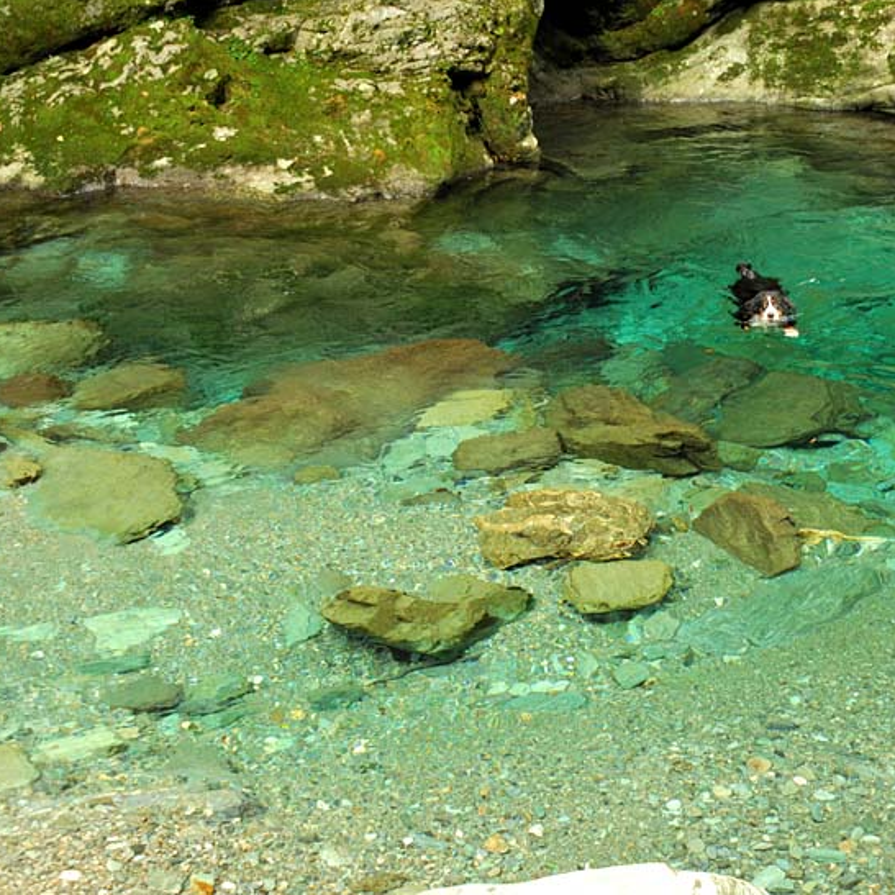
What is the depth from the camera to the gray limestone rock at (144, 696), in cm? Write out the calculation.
Edge pixels: (106, 695), (183, 695)
Real size across the view ≈ 33.5 cm
Apparent size = 183 − 106 = 77 px
Focal length ≈ 1160 px
Distance = focal length × real size / apparent size = 1160 × 33.5 / 77 = 504.7 cm
